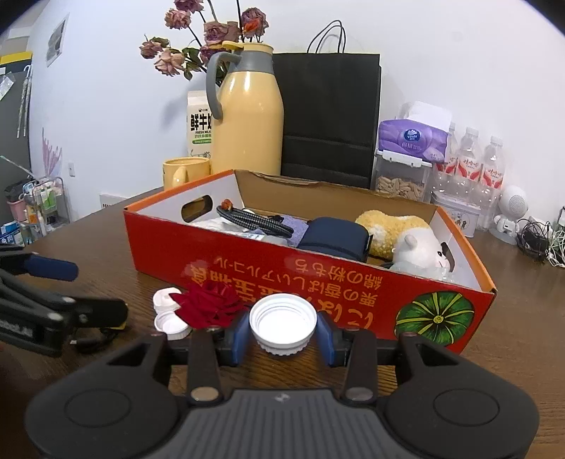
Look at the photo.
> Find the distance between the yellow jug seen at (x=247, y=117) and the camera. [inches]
I'd estimate 15.9 in.
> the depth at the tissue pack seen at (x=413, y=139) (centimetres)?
It's 40.2 cm away.
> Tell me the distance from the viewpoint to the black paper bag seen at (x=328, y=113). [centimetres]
Close to 47.5 cm.
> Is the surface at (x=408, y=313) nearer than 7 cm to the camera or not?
no
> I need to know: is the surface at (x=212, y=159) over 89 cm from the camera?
no
